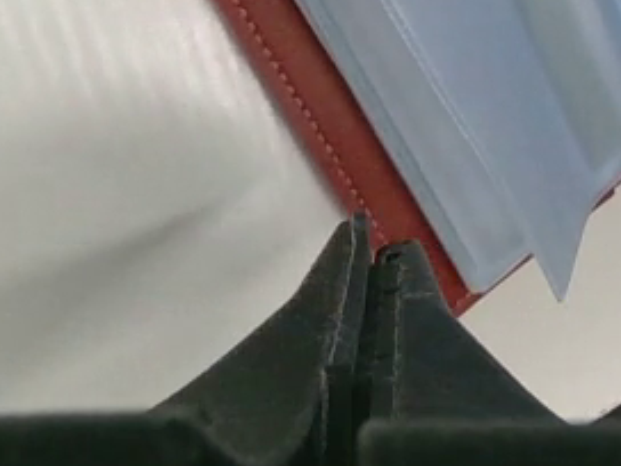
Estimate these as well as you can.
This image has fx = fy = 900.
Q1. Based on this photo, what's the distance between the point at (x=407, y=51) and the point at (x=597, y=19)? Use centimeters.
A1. ~4.5 centimeters

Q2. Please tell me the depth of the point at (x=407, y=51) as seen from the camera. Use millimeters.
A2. ~183 millimeters

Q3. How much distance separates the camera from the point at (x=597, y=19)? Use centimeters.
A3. ~19.0 centimeters

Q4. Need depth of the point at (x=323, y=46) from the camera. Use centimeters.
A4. ~17.5 centimeters

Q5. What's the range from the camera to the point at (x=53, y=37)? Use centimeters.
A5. ~16.0 centimeters

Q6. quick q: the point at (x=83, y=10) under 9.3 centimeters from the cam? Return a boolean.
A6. false

